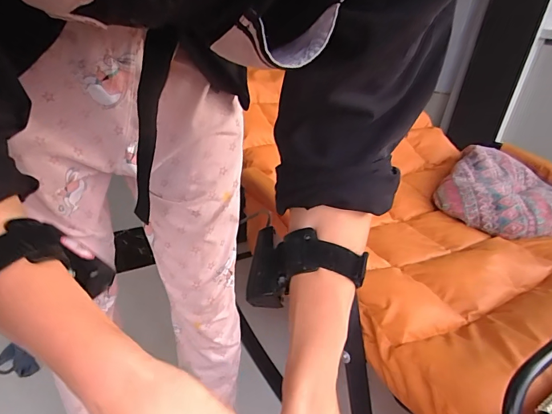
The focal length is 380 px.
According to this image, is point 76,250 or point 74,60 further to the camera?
point 74,60

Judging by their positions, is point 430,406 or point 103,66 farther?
point 430,406

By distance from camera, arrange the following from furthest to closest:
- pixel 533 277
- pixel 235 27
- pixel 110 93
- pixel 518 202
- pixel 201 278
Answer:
pixel 518 202 > pixel 533 277 > pixel 201 278 > pixel 110 93 > pixel 235 27

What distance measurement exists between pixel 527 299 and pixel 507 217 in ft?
0.821

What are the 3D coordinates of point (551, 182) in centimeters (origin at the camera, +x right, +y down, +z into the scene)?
(77.6, -6.9, 112.9)

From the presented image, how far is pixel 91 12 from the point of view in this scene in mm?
241

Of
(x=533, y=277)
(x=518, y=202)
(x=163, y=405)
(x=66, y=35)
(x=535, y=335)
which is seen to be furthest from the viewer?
(x=518, y=202)

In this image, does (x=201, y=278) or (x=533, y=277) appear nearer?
(x=201, y=278)

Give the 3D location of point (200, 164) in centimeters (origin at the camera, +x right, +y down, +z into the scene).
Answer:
(-10.1, -5.7, 49.9)

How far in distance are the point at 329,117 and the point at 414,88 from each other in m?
0.064

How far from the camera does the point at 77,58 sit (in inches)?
15.32

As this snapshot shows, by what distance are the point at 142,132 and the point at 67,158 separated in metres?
0.104

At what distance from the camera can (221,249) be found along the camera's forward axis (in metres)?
0.549

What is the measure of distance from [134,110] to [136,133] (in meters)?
0.030

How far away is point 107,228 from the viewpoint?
1.824 feet

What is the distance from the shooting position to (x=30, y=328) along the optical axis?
0.198m

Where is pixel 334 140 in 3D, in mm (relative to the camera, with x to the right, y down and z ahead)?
(45, -52, 299)

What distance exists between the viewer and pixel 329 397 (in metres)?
0.265

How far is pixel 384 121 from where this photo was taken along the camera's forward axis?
29.0cm

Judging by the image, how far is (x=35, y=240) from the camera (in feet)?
0.745

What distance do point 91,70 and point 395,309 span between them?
0.583 meters

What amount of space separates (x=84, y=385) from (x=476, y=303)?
27.86 inches

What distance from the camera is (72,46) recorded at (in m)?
0.379
